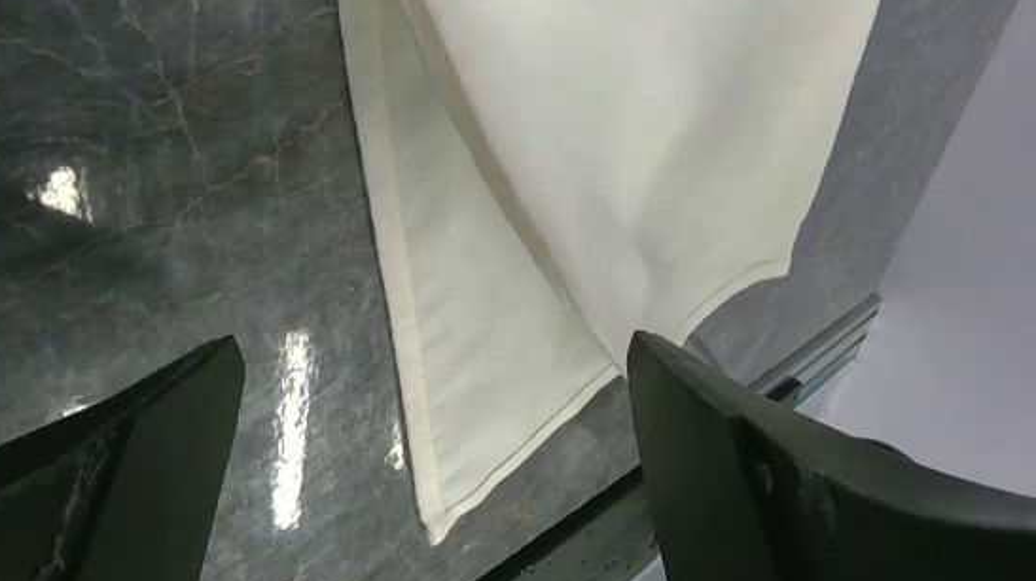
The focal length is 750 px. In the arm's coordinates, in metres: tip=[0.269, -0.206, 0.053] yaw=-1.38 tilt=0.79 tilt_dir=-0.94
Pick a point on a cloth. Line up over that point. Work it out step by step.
Cloth: at (608, 2)
Where the gripper would land: (303, 262)
Offset right in the picture ≈ 0.098 m
Offset up in the picture ≈ 0.046 m
Picture right, in the arm's axes = (cos(yaw), sin(yaw)) = (cos(-1.38), sin(-1.38)) = (0.190, -0.982)
Picture up, in the arm's axes = (-sin(yaw), cos(yaw)) = (0.982, 0.190)
Move = offset right × picture right + offset up × picture up = 0.098 × (0.190, -0.982) + 0.046 × (0.982, 0.190) = (0.064, -0.087) m
Goal = tip + move = (0.269, -0.206) + (0.064, -0.087) = (0.333, -0.293) m
Distance to move = √(0.064² + (-0.087)²) = 0.108 m
Lined up before the move (within 0.02 m)? 0.108 ≥ 0.02, so no
